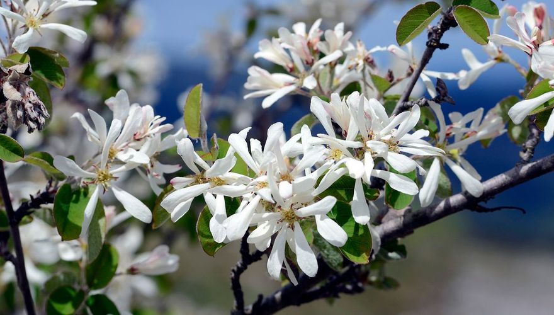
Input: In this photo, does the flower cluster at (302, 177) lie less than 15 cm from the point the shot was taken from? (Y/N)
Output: N
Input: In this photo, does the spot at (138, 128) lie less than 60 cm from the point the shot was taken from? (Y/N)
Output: Y
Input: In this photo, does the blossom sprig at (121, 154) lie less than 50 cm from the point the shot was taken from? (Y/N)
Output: Y
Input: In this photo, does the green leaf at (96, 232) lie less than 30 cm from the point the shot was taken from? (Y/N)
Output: Y
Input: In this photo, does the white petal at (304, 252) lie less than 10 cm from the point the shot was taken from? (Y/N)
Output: N
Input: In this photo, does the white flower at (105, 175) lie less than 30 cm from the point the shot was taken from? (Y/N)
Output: Y
